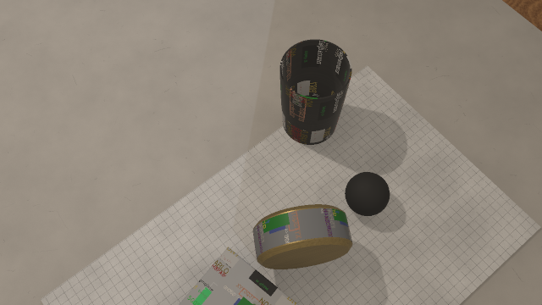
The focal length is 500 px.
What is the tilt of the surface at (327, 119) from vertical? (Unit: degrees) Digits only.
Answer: 2
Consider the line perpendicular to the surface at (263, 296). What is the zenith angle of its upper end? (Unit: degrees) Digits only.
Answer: 0
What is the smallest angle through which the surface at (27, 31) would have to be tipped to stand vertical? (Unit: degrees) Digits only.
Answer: 90
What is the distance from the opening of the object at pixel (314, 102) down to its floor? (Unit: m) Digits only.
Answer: 0.092
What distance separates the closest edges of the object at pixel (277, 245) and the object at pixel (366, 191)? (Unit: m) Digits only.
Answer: 0.020
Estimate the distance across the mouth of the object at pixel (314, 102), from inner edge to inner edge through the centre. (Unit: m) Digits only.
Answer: 0.063
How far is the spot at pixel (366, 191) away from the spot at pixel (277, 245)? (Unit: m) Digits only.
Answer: 0.109
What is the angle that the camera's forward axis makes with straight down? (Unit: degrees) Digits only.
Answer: 25
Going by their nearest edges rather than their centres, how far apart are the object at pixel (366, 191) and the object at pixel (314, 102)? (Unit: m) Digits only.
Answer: 0.055
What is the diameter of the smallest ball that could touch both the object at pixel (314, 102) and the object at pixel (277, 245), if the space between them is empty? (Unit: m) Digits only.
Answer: 0.090
